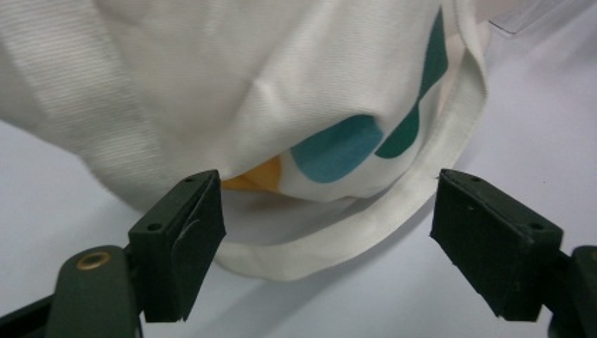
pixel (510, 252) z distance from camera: 0.067 m
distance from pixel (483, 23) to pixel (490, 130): 0.120 m
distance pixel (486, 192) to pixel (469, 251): 0.016 m
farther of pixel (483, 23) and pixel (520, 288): pixel (483, 23)
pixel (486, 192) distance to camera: 0.081 m
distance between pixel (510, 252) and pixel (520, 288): 0.008 m
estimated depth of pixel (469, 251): 0.081 m
